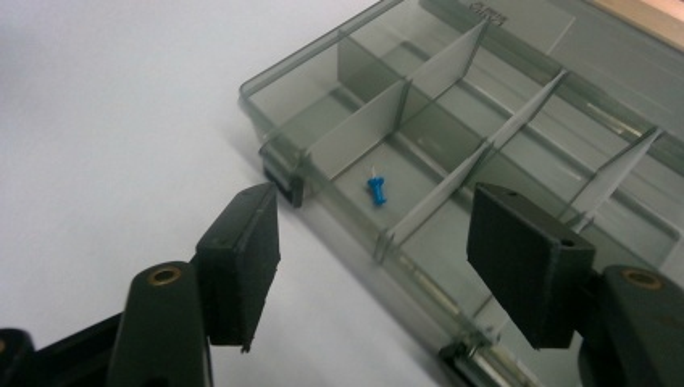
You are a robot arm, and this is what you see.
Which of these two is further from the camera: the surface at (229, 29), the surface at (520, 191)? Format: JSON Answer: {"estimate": "surface at (229, 29)"}
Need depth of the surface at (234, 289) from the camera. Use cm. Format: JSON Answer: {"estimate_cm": 7}
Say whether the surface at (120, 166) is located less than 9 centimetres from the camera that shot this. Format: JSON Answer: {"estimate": false}
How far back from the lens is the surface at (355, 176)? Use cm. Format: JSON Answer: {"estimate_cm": 19}
